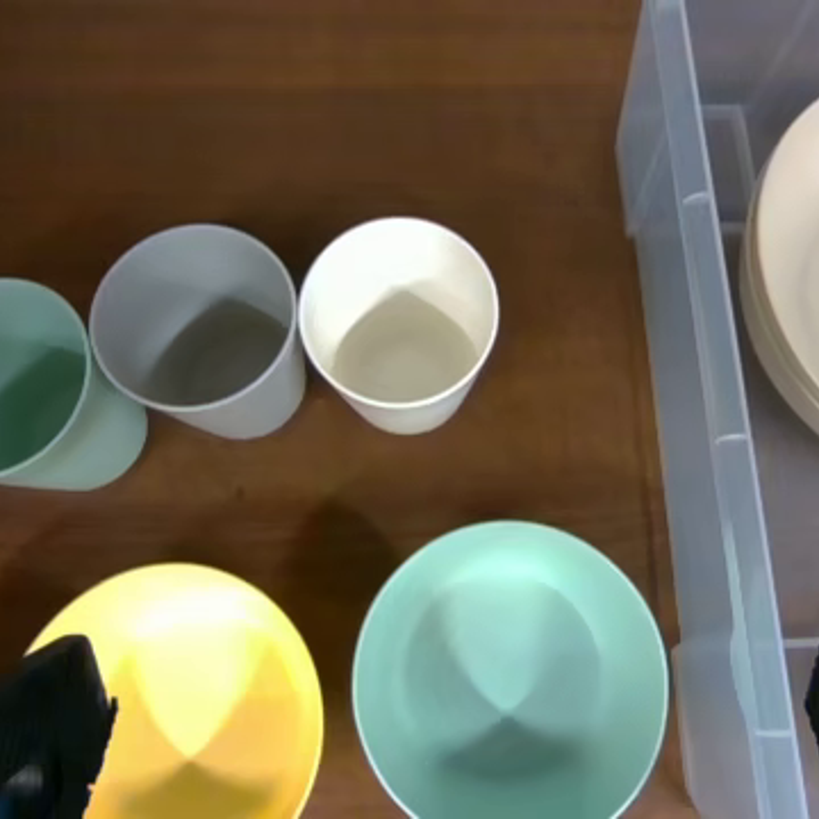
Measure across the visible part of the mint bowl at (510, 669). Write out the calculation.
Physical span ≈ 12.3 cm
Edges: (353, 669), (665, 669)
Apparent span = 665 − 353 = 312 px
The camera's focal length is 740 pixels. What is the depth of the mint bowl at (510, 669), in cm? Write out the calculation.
Depth = focal length × physical span ÷ apparent span = 740 × 12.3 ÷ 312 = 29.2 cm
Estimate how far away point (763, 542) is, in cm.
20.6
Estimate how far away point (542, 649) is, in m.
0.326
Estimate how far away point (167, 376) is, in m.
0.334
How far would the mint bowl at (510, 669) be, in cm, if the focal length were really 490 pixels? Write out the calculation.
Depth = focal length × physical span ÷ apparent span = 490 × 12.3 ÷ 312 = 19.3 cm
